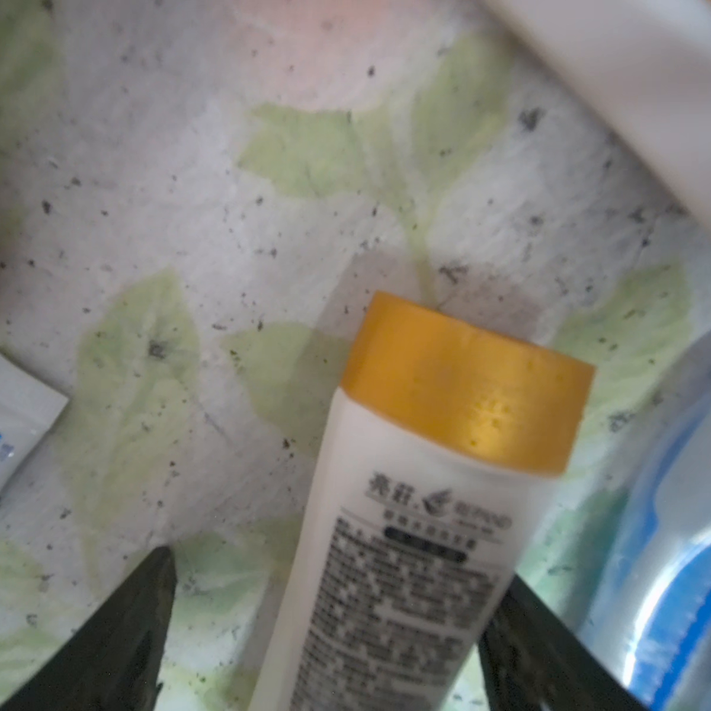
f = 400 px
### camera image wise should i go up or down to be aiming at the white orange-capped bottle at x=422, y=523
up

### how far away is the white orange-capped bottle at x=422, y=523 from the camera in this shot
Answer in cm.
6.1 centimeters

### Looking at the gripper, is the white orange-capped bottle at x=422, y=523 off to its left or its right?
right

